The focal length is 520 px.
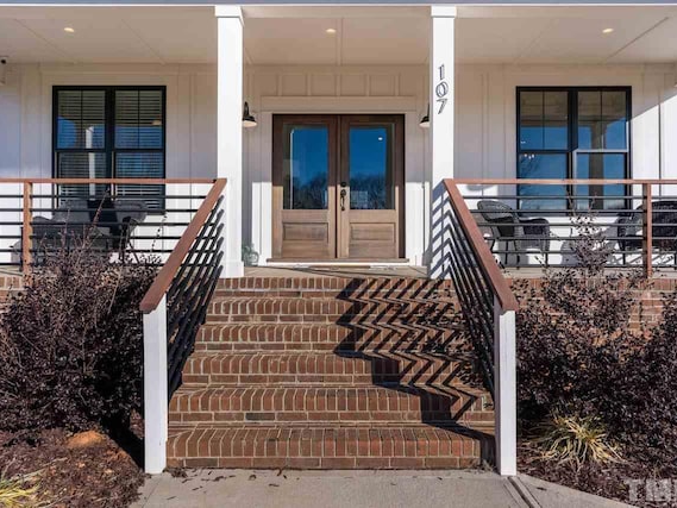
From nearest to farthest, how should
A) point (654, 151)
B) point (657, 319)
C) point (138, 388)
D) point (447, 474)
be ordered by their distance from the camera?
point (447, 474) < point (138, 388) < point (657, 319) < point (654, 151)

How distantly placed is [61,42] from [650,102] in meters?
7.87

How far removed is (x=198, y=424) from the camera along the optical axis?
357 cm

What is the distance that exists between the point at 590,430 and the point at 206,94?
6340mm

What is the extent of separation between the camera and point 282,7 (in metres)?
5.25

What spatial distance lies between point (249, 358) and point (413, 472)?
148 cm

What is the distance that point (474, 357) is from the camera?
3.97m

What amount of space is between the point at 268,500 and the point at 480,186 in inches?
222

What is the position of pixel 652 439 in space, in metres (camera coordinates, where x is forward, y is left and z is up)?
(3.28, -1.98, -1.17)

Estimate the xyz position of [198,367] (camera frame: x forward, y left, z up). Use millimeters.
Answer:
(3873, 1041, -838)

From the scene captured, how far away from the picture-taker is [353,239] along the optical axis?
292 inches

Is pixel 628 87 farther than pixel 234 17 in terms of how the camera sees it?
Yes

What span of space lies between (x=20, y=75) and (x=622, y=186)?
28.2ft

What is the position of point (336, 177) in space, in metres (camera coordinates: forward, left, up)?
(7.42, 0.03, 1.08)

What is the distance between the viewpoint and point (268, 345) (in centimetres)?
422

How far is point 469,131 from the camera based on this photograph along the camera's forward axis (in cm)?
739

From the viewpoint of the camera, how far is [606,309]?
143 inches

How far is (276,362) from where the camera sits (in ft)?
12.9

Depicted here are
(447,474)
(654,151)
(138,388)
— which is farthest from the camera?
(654,151)

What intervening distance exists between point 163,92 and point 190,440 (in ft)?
18.5

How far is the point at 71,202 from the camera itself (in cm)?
708

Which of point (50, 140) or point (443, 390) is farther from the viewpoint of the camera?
point (50, 140)
